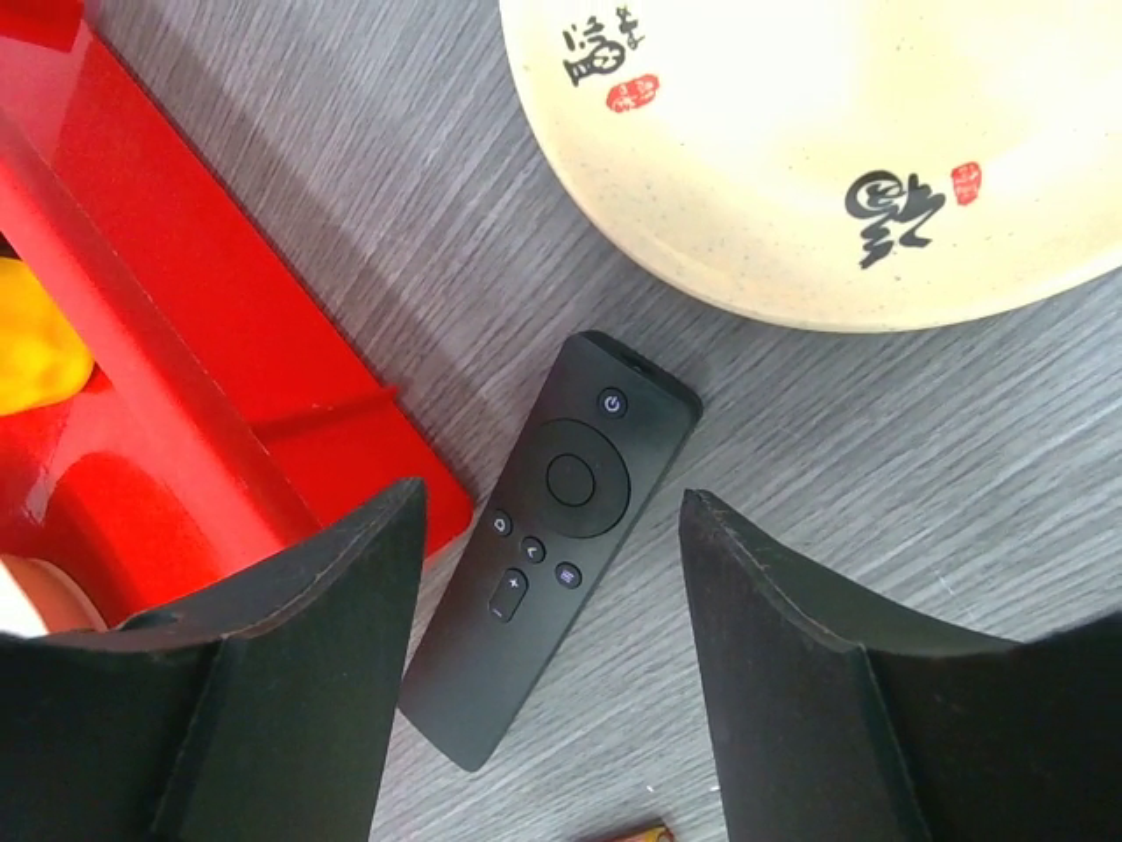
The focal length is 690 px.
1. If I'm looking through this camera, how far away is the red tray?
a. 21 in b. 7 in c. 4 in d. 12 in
b
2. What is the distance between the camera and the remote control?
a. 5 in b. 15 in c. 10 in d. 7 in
d
